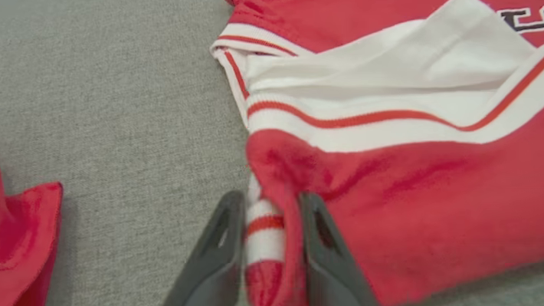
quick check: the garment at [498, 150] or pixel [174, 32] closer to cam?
It looks like the garment at [498, 150] is nearer.
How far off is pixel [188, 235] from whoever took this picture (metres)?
Roughly 0.147 metres.
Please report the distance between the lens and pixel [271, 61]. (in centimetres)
About 17.3 centimetres from the camera.
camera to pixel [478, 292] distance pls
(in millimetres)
I'd estimate 128 millimetres.
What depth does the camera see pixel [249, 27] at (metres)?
Close to 0.214 metres.
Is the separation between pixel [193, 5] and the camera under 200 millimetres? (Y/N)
N
